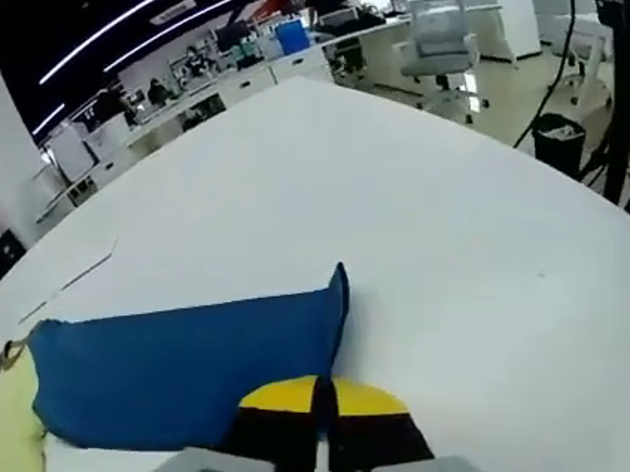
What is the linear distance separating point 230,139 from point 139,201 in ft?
0.749

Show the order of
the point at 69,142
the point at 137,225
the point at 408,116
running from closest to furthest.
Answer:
1. the point at 408,116
2. the point at 137,225
3. the point at 69,142

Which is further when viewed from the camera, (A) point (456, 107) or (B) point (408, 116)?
(A) point (456, 107)

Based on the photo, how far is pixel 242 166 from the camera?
1.471 feet

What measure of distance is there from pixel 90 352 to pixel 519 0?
14.531ft

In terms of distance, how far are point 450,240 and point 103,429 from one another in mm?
285

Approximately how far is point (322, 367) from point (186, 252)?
217 mm

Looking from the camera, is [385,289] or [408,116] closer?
[385,289]

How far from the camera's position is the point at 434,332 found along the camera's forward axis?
0.149 m

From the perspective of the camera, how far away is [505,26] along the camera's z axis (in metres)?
2.490

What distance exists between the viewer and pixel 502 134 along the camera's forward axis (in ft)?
5.531

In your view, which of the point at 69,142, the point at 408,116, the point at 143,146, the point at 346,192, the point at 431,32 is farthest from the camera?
the point at 143,146

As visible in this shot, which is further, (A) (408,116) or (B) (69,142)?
(B) (69,142)

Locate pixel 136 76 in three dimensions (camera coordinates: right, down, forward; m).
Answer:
(-3.601, -3.180, 4.966)

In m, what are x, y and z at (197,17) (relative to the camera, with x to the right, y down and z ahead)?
(-2.357, -4.331, 4.799)

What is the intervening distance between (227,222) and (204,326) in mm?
139

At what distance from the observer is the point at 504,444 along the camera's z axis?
9.2 centimetres

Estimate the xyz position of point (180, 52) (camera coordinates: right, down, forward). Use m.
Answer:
(-2.682, -3.630, 5.063)

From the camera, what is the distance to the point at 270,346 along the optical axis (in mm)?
183

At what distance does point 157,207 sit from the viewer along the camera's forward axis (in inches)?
18.56

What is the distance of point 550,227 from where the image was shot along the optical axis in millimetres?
162

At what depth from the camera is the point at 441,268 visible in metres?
0.178

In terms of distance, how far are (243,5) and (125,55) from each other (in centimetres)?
255.6
